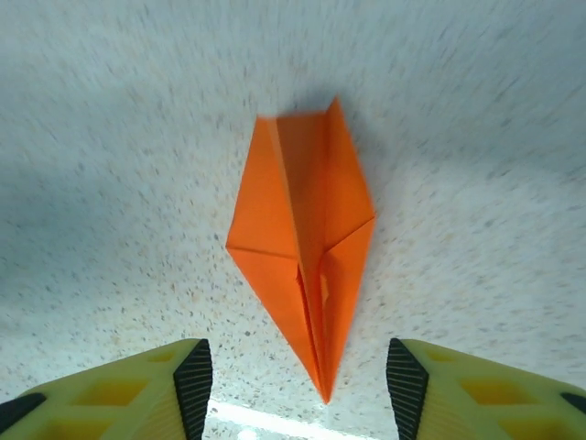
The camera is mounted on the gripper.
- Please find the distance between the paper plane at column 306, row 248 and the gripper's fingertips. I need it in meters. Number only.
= 0.140
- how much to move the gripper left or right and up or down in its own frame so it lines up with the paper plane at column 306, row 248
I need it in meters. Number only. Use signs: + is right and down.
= [0.006, 0.045]
